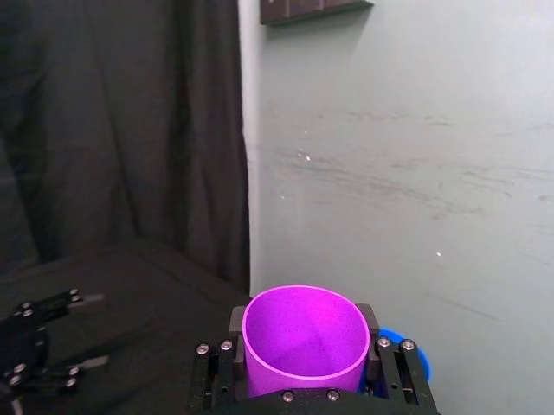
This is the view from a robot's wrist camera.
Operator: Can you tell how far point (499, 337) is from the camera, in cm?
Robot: 59.3 cm.
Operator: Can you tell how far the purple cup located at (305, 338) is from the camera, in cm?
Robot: 16.7 cm.
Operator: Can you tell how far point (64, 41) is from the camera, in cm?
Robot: 64.3 cm.
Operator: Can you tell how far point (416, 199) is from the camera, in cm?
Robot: 64.0 cm.
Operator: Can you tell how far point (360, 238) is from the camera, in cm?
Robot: 75.6 cm.
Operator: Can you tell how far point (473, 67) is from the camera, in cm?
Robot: 52.3 cm.
